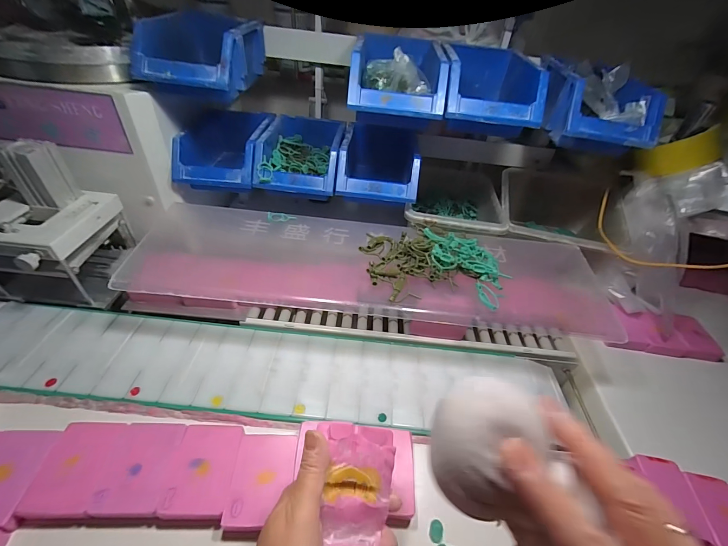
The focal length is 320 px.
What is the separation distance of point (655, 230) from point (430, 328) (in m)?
0.372

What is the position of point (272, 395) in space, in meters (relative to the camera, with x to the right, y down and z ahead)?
(-0.108, 0.145, 0.383)

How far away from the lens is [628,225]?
0.522 m

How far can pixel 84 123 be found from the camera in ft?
1.468

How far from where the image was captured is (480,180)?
2.102 feet

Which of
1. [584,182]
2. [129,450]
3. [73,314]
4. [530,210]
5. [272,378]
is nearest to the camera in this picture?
[129,450]

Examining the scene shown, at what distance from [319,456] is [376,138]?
607 mm

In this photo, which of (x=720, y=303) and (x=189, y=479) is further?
(x=720, y=303)

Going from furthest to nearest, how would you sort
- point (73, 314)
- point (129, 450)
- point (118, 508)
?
point (73, 314)
point (129, 450)
point (118, 508)

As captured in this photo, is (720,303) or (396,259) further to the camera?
(720,303)

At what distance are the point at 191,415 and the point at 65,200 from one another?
0.353 metres

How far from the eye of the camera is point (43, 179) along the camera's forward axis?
1.372 ft

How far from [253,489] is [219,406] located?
0.101 m

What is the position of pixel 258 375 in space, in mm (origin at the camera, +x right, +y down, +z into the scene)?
(-131, 127, 402)

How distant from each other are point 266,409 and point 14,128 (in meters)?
0.528

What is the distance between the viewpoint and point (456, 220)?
20.33 inches

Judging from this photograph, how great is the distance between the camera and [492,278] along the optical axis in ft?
1.379

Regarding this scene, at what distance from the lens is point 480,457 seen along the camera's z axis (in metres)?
0.152

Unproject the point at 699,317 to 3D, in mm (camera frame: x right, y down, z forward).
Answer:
(641, 84, 619)

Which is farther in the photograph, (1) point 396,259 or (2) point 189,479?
(1) point 396,259

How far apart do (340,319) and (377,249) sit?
4.97 inches

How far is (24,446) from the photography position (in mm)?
314

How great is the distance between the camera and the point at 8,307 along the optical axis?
442 mm
